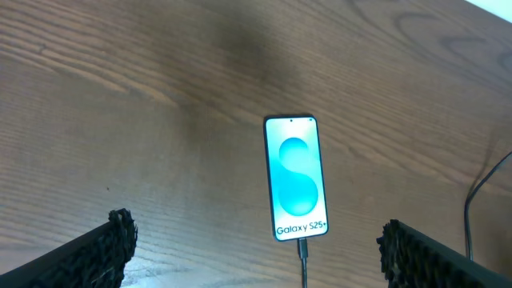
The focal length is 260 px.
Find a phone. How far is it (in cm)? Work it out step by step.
Position in the image: (292, 141)
Edges: (289, 115), (301, 237)
Size in the image = √((301 − 289)² + (237 − 115)²) = 123 px
Physical size ≈ 15.8 cm
Depth = focal length × physical size / size in the image = 260 × 15.8 / 123 = 33.4 cm
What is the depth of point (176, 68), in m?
0.33
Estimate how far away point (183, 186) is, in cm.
30.9
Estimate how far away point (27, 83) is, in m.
0.28
